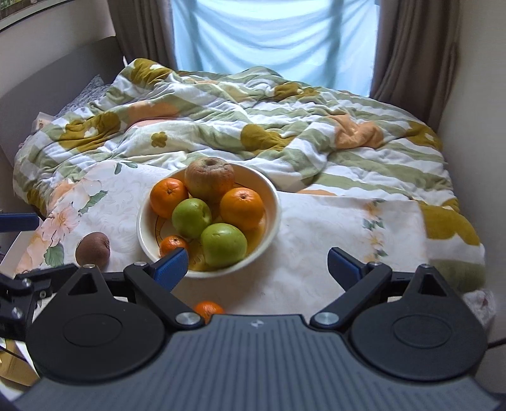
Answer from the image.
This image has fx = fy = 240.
If the bowl near (151,226) were pushed sideways toward the image's middle, would it go right or left?

Right.

To centre the bowl near (151,226) by trimming the frame, which side should I trim, left or right?

Right.

